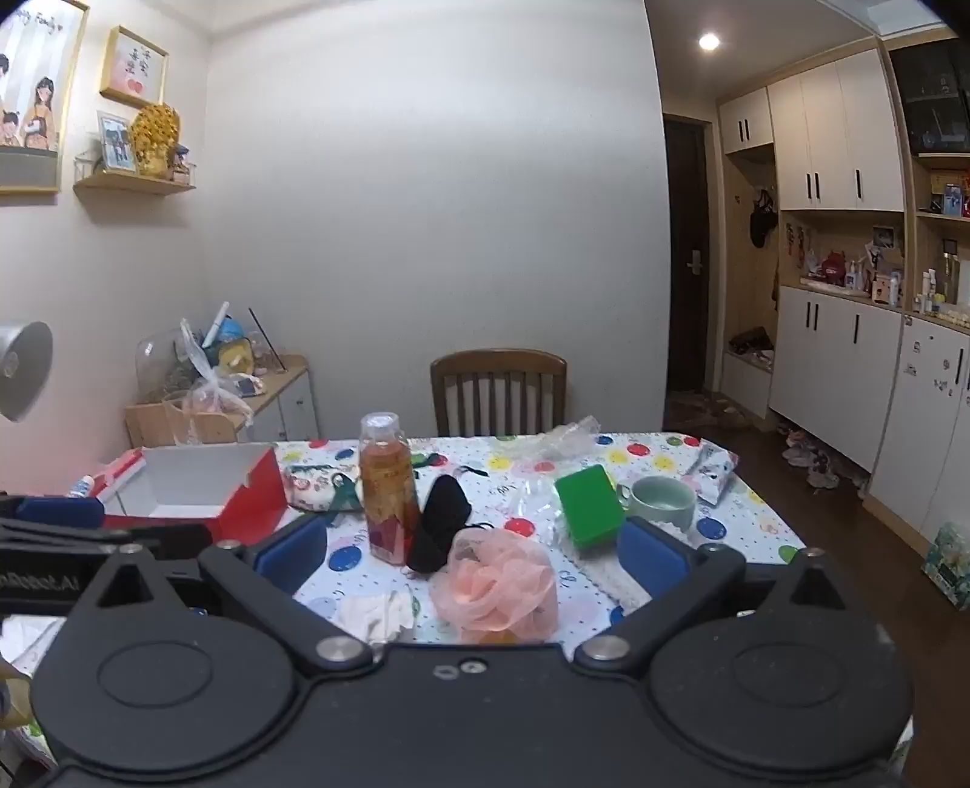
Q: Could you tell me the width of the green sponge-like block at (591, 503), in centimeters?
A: I'd say 6.6 centimeters.
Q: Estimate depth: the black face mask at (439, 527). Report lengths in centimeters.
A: 52.4 centimeters from the camera.
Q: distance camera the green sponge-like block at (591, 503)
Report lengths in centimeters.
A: Estimated at 52.1 centimeters.
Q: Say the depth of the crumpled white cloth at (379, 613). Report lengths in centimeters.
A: That's 41.8 centimeters.
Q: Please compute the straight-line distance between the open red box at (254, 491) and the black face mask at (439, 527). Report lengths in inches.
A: Around 9.9 inches, point to point.
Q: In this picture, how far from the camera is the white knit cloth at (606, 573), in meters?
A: It's about 0.481 meters away.
